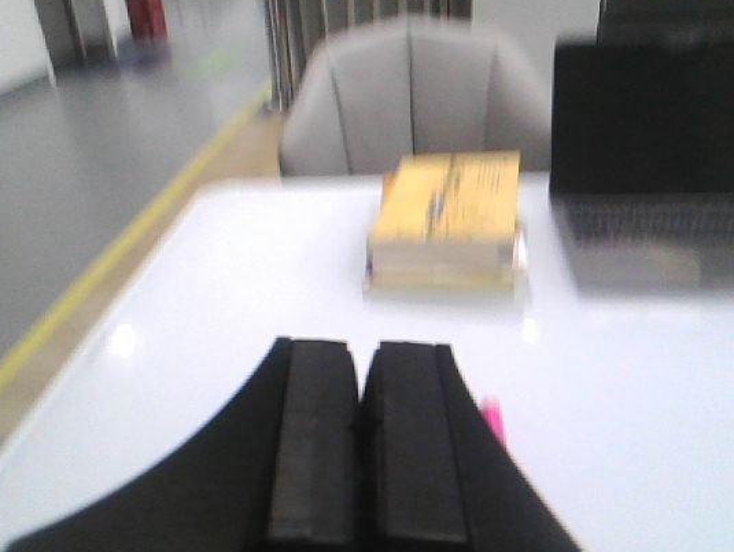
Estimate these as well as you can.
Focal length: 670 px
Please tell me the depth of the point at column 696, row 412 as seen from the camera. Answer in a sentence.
Seen from the camera, the point at column 696, row 412 lies at a depth of 52.8 centimetres.
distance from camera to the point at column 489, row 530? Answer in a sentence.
The point at column 489, row 530 sits 7.3 centimetres from the camera.
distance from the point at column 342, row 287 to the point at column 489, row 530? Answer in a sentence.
Between the point at column 342, row 287 and the point at column 489, row 530, the distance is 64.1 centimetres.
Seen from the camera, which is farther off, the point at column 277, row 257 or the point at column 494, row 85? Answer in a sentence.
Between the point at column 277, row 257 and the point at column 494, row 85, the more distant from the lens is the point at column 494, row 85.
